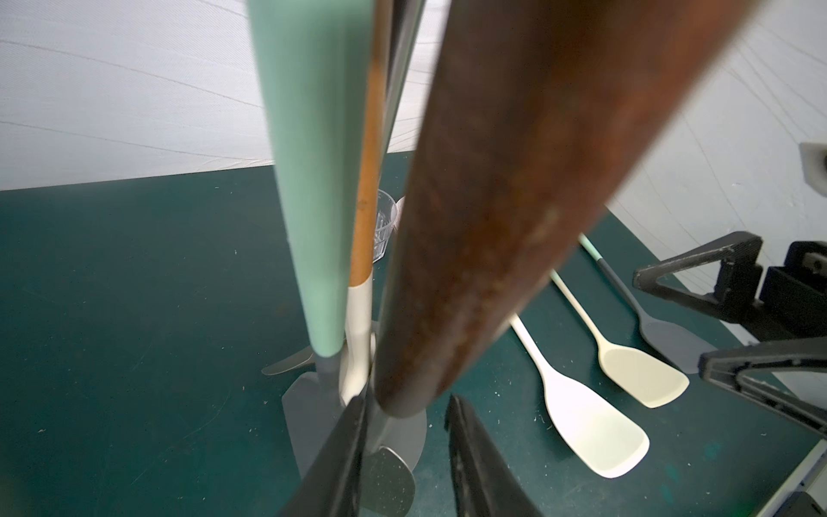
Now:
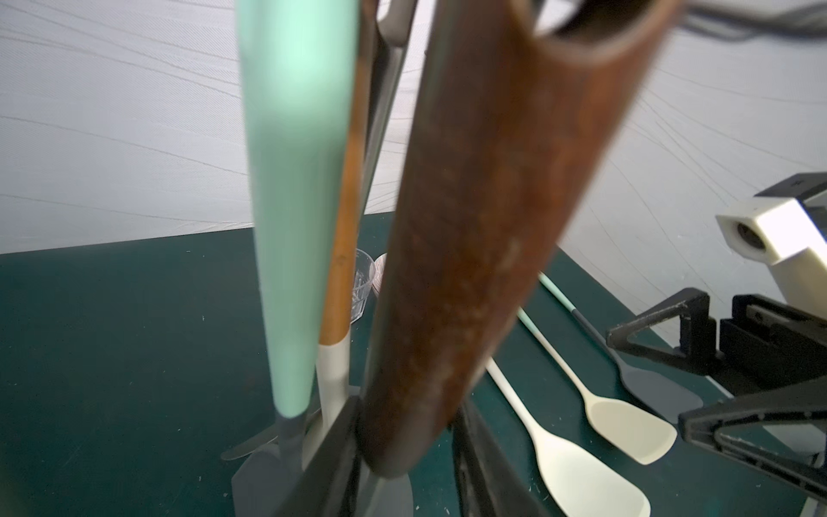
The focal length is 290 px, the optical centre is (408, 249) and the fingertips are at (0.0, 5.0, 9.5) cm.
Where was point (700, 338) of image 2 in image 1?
[739, 285]
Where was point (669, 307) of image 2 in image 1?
[711, 251]
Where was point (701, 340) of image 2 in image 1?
[739, 288]
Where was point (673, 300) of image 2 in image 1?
[717, 244]
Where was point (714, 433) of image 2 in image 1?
[737, 374]
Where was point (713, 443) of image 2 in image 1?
[734, 384]
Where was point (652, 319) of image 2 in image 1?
[689, 261]
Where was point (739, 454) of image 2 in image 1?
[760, 396]
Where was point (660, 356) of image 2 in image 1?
[689, 300]
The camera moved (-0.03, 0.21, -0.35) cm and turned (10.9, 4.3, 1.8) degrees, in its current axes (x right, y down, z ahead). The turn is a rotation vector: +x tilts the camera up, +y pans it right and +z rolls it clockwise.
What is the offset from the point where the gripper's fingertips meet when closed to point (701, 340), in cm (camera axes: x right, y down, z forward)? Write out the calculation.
Same point in image 1: (739, 288)
Lens distortion: small
Corrected for the turn = (739, 288) rotated by (-10.9, -4.3, -1.8) degrees = (706, 331)
Disparity in y = 331 − 340 = -9 px, too small to triangulate
Estimated depth ≈ 22.7 cm
Right of the camera ≈ 23.0 cm
Down from the camera ≈ 6.7 cm
From the fingertips = (right, down, depth) − fingertips = (23.0, 6.7, 22.7) − (0.0, 5.0, 9.5) = (23.0, 1.7, 13.2) cm
Is that point where the fingertips would close? no
